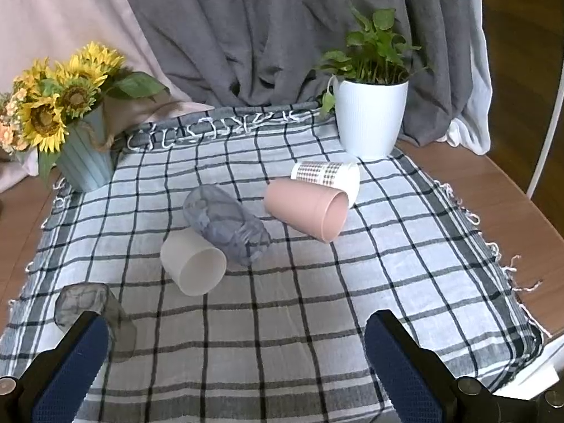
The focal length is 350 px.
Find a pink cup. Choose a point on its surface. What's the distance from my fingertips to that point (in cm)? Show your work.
Where the fingertips would meet: at (238, 313), depth ≈ 12.9 cm
Pink cup: at (316, 209), depth ≈ 43.2 cm
Forward = object depth - fingertip depth = 43.2 - 12.9 = 30.3 cm
Right of the fingertips ≈ 10.2 cm
Down from the fingertips ≈ -4.9 cm
Straight-line distance = √(forward² + right² + down²) = √(30.3² + 10.2² + (-4.9)²) = 32.3 cm
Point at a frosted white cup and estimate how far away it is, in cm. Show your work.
Pixel: (195, 264)
Edge pixels: (164, 242), (217, 283)
Apparent size = √((217 - 164)² + (283 - 242)²) = 67 px
Physical size ≈ 8.4 cm
Depth = focal length × physical size / apparent size = 350 × 8.4 / 67 = 43.9 cm
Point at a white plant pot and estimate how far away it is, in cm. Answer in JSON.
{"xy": [369, 110], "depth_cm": 52.9}
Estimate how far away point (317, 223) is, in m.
0.429
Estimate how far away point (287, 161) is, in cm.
62.7
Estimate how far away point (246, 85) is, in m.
0.692
